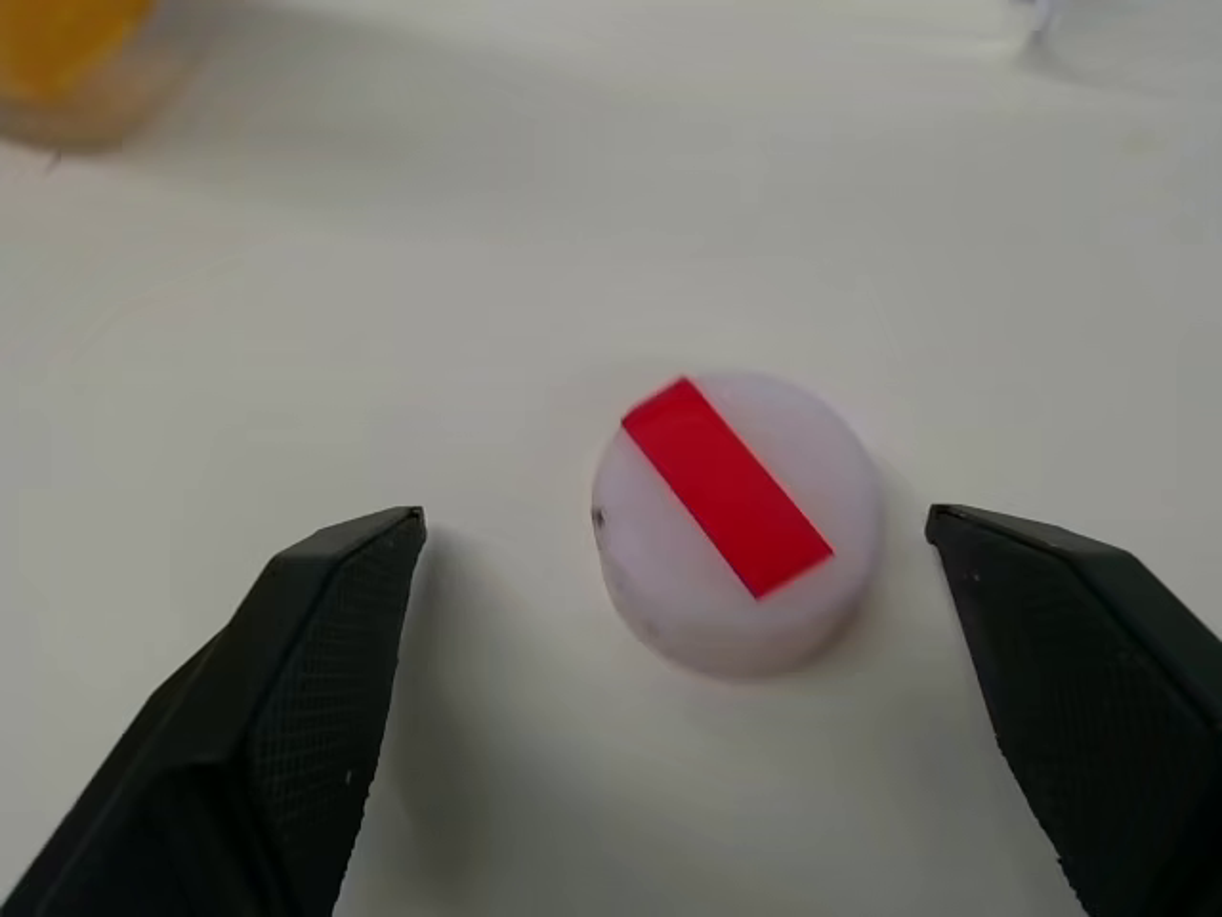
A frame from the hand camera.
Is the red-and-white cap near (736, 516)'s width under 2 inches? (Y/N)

Y

